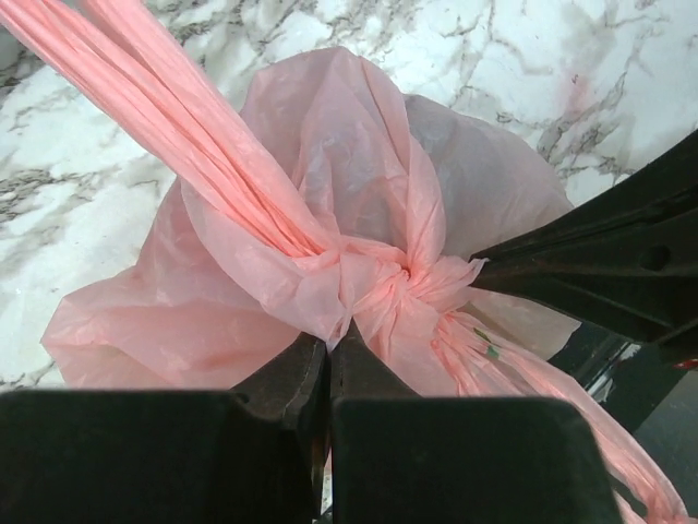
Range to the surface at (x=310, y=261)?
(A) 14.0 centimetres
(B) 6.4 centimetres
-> A
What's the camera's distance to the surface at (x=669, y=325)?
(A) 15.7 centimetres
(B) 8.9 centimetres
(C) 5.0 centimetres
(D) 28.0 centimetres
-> A
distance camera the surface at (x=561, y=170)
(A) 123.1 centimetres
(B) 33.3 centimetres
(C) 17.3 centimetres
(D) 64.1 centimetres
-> B
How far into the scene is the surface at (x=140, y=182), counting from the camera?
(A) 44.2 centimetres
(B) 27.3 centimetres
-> B
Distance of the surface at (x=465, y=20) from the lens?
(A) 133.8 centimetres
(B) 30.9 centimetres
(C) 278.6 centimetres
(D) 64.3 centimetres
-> B
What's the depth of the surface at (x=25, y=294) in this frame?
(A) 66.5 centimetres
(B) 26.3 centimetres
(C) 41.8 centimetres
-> B
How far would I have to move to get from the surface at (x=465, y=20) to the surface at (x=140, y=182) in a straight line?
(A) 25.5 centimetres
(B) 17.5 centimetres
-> A
